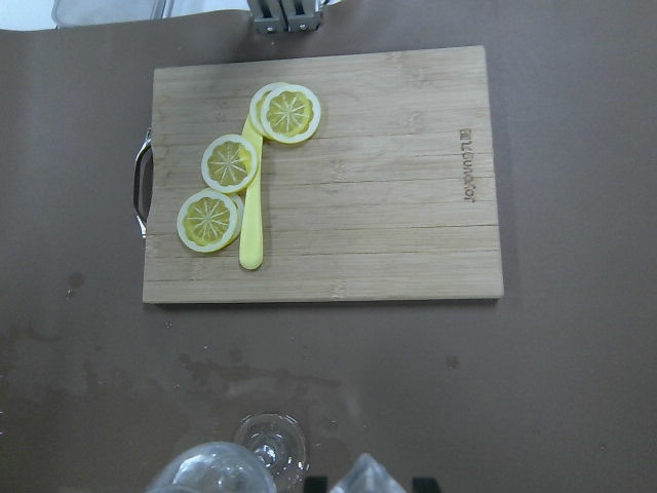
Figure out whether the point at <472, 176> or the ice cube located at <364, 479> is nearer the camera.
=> The ice cube located at <364, 479>.
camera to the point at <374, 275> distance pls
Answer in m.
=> Around 0.424m.
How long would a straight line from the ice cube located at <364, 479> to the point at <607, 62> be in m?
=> Around 0.456m.
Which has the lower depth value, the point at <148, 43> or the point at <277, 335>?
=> The point at <277, 335>.
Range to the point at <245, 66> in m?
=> Around 0.473m.
